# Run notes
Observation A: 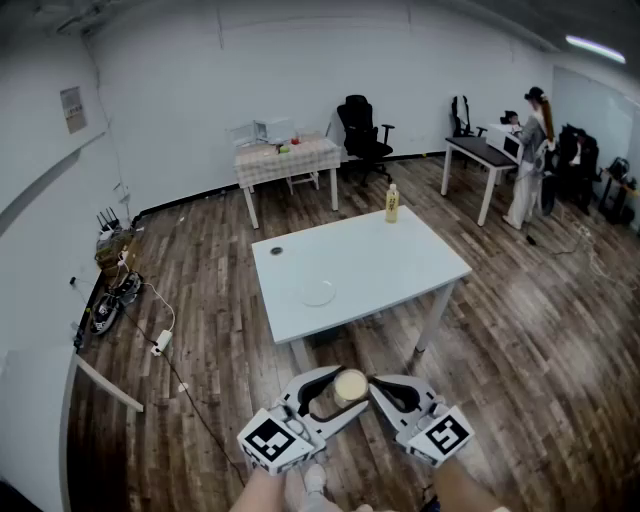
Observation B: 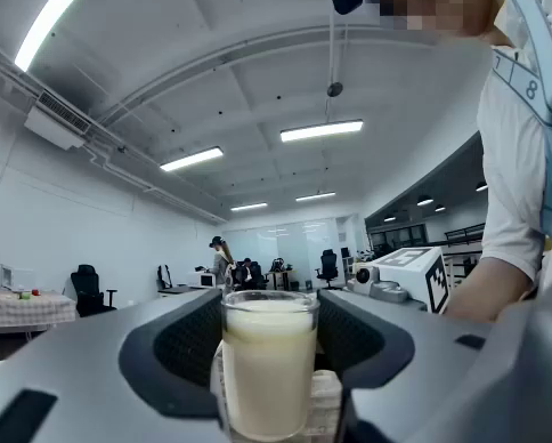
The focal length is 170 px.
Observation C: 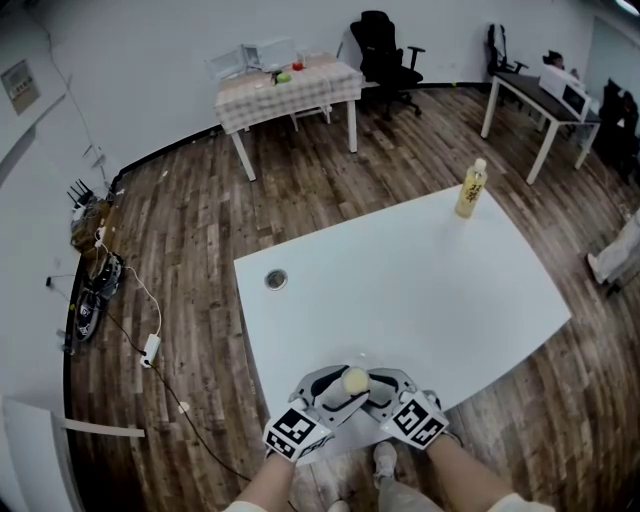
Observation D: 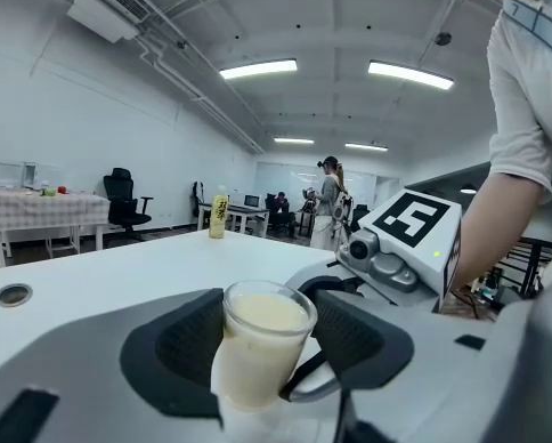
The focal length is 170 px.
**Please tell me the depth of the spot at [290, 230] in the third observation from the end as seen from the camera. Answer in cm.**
~576 cm.

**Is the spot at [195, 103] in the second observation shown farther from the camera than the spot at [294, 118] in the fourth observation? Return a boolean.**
False

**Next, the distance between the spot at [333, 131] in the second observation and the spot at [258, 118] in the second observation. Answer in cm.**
~133 cm.

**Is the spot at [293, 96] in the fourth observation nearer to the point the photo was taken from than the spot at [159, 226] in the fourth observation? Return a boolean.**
False

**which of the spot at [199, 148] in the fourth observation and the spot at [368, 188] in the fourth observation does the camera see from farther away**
The spot at [368, 188] in the fourth observation.

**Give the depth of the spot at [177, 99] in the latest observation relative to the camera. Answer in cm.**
~254 cm.

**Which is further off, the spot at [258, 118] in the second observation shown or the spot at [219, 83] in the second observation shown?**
The spot at [258, 118] in the second observation shown.

